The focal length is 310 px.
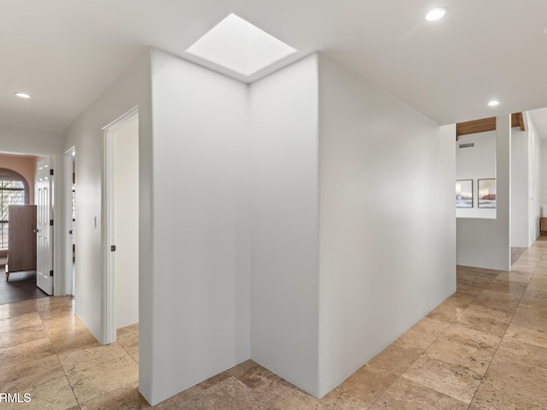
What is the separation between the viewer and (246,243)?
2.68 metres

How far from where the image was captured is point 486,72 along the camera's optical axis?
251 centimetres

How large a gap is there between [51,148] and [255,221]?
386cm

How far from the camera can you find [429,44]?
6.80 ft

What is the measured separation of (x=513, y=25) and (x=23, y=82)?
12.7ft

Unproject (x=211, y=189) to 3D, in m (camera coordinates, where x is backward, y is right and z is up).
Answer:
(-2.44, -0.49, 0.13)

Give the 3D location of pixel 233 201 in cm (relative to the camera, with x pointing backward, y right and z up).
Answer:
(-259, -34, 3)

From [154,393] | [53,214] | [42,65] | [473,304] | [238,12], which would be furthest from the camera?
[53,214]

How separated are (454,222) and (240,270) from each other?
138 inches

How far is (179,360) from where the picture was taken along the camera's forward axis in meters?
2.27

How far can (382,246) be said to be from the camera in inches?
112

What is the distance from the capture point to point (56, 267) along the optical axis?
473cm

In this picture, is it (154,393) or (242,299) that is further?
(242,299)

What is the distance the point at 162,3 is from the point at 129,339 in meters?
3.02

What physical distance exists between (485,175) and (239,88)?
29.7 feet

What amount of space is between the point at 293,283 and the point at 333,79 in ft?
5.14

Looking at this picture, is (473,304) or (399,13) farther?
(473,304)

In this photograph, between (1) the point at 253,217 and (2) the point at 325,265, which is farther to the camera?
(1) the point at 253,217

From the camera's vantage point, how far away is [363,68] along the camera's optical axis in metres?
2.45

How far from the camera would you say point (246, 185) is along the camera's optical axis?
267 cm

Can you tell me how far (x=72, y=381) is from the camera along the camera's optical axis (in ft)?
8.04

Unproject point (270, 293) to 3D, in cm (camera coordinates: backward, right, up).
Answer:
(-254, -3, -73)

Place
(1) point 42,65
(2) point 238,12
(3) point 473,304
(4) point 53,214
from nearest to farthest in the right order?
(2) point 238,12 → (1) point 42,65 → (3) point 473,304 → (4) point 53,214
